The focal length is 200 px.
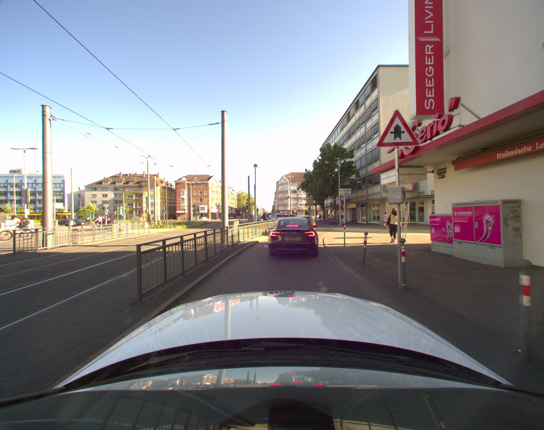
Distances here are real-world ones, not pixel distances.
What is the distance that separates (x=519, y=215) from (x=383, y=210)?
2115 centimetres

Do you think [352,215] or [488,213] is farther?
[352,215]

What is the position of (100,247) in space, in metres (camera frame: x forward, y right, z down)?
(9.87, -8.51, 1.59)

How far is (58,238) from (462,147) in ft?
52.3

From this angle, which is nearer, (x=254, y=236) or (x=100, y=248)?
(x=100, y=248)

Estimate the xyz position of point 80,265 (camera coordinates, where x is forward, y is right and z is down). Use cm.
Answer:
(598, -572, 151)

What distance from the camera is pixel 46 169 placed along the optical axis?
9.21 metres

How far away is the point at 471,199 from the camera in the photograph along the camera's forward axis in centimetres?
647

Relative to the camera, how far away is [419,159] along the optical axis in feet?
23.8

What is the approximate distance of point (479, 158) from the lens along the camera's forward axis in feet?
19.1

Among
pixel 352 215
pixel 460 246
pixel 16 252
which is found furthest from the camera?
pixel 352 215

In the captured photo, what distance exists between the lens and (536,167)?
16.0ft

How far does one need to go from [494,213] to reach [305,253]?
18.1 ft

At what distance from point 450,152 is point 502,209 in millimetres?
2198

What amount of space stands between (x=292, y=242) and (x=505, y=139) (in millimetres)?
6356

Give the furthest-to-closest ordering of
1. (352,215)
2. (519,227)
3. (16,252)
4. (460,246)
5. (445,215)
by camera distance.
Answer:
(352,215)
(16,252)
(445,215)
(460,246)
(519,227)

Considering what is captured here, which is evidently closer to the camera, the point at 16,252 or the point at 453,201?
the point at 453,201

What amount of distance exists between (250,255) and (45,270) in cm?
572

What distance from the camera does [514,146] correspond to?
4991 mm

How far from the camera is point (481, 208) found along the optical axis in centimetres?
566

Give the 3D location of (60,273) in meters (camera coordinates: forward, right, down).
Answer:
(5.24, -5.54, 1.52)

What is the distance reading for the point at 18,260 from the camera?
23.0ft

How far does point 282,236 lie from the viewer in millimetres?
7015
